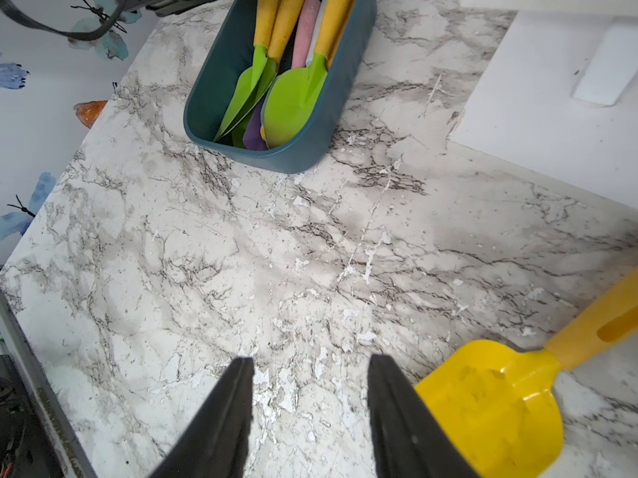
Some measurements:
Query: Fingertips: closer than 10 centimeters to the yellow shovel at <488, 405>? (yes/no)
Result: No
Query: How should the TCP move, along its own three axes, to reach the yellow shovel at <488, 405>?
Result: 12.1 centimeters to the right, 11.3 centimeters down and 6.3 centimeters forward
